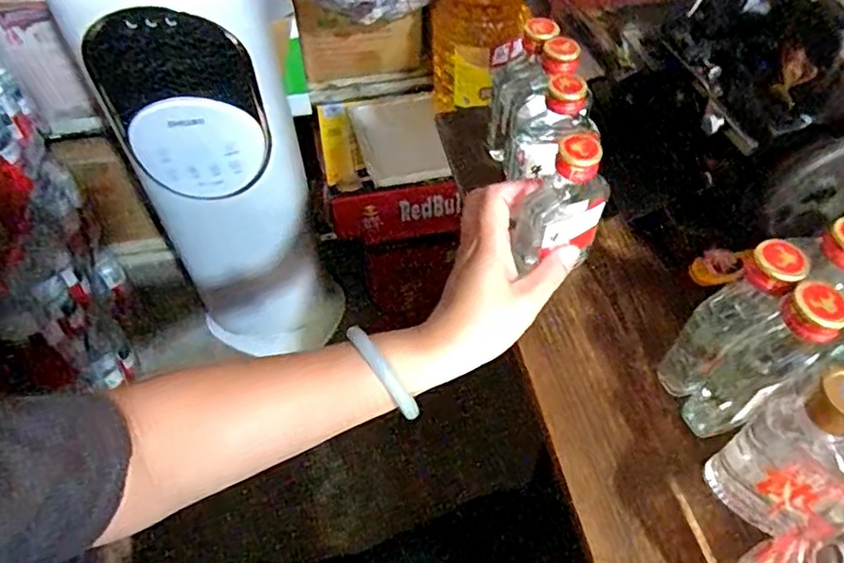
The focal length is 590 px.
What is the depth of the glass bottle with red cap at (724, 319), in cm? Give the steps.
Edges: (799, 245), (664, 389)
True size ≈ 12.1 cm
Size in the image = √((799 − 664)² + (389 − 245)²) = 197 px
Distance = focal length × true size ÷ size in the image = 590 × 12.1 ÷ 197 = 36.2 cm
